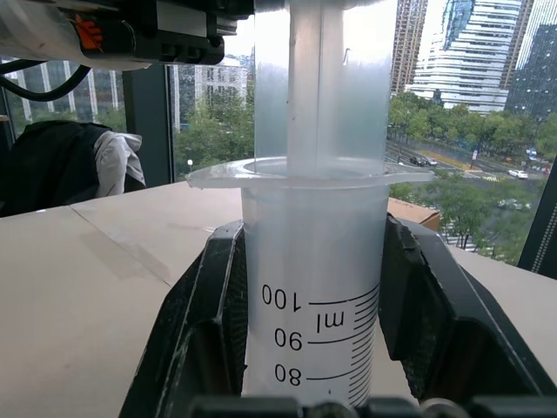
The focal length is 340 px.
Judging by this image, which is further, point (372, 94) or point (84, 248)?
point (84, 248)

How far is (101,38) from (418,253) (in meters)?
0.149

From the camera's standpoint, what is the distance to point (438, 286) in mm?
63

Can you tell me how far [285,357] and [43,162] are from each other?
3.082ft

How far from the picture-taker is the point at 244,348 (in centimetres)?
7.8

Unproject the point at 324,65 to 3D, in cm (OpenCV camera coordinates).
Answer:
(1.1, -3.0, 7.1)

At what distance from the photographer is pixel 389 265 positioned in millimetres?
81

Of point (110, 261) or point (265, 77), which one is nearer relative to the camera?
point (265, 77)

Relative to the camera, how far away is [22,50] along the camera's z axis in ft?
0.542

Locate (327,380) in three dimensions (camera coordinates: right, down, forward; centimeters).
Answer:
(1.3, 4.2, 8.3)

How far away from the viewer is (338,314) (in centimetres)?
8.0

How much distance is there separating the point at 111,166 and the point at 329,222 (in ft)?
2.668

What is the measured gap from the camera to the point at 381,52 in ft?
0.246

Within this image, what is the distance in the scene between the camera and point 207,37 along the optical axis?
152 mm

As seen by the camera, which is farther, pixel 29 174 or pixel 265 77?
pixel 29 174

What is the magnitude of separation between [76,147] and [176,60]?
793 millimetres

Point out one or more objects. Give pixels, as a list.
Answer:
- clear barrel (313, 260)

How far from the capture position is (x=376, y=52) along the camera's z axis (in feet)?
0.244
